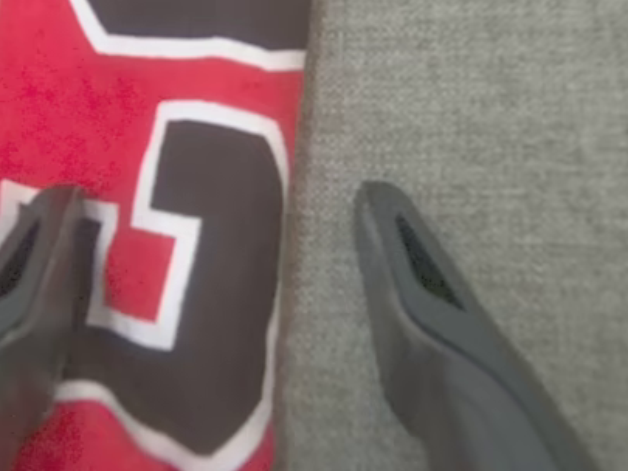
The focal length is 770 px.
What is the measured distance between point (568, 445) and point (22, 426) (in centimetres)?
5.4

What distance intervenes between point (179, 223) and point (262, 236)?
11 mm

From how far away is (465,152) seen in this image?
0.099 metres

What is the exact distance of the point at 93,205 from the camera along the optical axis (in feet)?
0.325

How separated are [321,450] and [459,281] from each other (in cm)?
2.5

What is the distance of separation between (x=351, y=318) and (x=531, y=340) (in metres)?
0.020

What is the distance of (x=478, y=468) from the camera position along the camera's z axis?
0.072 meters

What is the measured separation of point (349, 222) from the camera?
9.9cm

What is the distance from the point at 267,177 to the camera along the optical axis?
3.85 inches

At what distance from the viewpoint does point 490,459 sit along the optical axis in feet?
0.236

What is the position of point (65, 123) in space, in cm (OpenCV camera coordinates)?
(-3.4, -1.5, 10.0)

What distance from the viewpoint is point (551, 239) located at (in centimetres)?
9.4

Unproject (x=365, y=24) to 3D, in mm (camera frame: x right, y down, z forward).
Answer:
(7, -30, 106)

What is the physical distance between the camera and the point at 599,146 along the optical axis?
0.096 metres

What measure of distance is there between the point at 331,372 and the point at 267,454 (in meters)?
0.012

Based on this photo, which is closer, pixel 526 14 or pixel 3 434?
pixel 3 434

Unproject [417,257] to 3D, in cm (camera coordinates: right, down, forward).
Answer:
(1.2, 0.2, 9.1)

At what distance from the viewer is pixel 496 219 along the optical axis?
0.096 m

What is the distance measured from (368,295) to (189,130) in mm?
31
